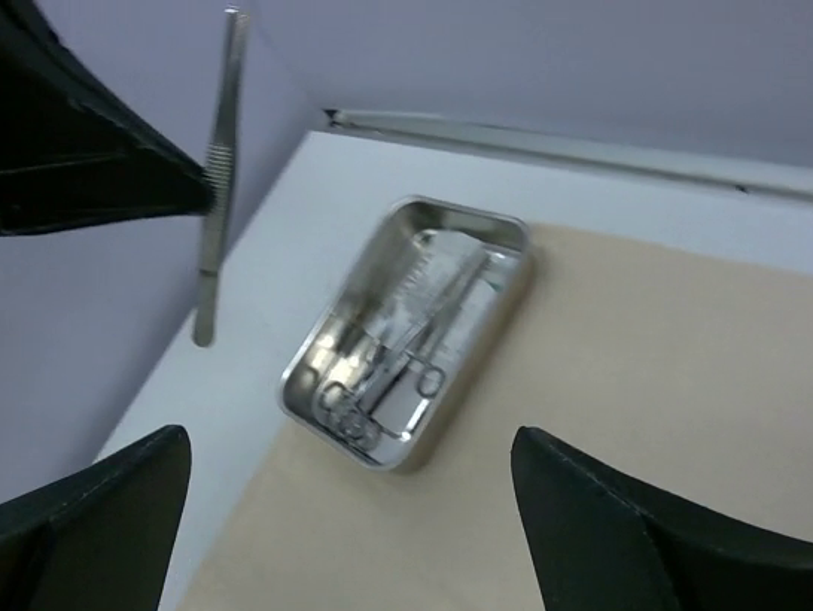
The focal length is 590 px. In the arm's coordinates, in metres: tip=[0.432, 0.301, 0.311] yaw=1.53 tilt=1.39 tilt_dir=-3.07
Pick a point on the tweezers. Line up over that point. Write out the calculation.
Tweezers: pixel (224, 149)
Spot straight below the gripper: (598, 572)
Error right in the image ≈ -0.053 m
Error up in the image ≈ 0.124 m
Image right, in the arm's axes = (cos(yaw), sin(yaw)) = (cos(1.53), sin(1.53)) = (0.041, 0.999)
Image up, in the arm's axes = (-sin(yaw), cos(yaw)) = (-0.999, 0.041)
Move = error right * image right + error up * image up = -0.053 * (0.041, 0.999) + 0.124 * (-0.999, 0.041) = (-0.126, -0.048) m
Goal = tip + move = (0.432, 0.301) + (-0.126, -0.048) = (0.306, 0.253) m
Length of the move = sqrt((-0.126)^2 + (-0.048)^2) = 0.135 m
Lined up to begin with (within 0.02 m)? 0.135 >= 0.02, so no
